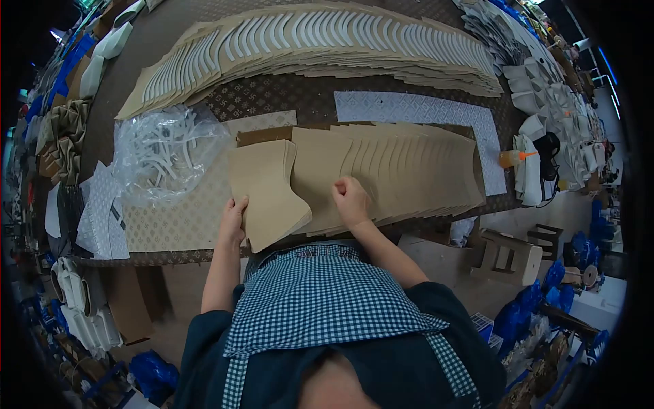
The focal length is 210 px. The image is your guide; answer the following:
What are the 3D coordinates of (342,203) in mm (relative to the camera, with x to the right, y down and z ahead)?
(52, -2, 461)

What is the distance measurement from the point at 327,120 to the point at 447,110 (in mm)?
443

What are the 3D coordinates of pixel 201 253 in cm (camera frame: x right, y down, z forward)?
(-35.4, 14.9, 54.1)

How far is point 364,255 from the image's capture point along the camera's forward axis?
45.4cm

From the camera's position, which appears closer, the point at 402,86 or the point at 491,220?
the point at 402,86

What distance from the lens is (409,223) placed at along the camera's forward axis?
1.901ft

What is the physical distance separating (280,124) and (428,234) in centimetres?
116.6

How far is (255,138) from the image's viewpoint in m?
0.54

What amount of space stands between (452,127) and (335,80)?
43.3 cm

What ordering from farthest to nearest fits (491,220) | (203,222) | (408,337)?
1. (491,220)
2. (203,222)
3. (408,337)

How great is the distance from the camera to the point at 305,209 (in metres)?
0.45

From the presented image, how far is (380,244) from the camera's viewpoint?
41.7 cm

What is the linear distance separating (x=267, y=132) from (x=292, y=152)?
97 mm

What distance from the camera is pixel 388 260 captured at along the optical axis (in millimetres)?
408

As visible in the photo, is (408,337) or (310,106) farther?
(310,106)

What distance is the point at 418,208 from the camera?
0.56 m

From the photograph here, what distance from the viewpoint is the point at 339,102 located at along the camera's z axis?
22.07 inches

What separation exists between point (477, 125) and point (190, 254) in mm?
1108

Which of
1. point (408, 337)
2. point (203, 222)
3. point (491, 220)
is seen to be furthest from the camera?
point (491, 220)

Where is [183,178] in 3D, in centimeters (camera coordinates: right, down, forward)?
(-41.5, -7.7, 53.6)

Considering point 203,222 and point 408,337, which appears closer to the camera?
point 408,337

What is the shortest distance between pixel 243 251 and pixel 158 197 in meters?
0.33

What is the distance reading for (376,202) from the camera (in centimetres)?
55.4
